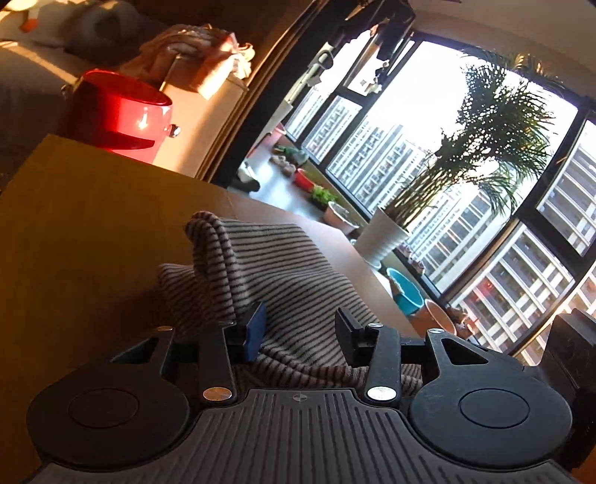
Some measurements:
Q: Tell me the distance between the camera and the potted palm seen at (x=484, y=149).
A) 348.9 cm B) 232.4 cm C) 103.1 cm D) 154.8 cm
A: D
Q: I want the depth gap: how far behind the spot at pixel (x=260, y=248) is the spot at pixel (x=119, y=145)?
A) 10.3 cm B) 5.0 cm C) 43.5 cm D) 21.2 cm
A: D
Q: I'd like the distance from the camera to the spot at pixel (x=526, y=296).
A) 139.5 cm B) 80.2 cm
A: A
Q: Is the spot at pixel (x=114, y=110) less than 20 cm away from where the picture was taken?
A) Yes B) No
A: B
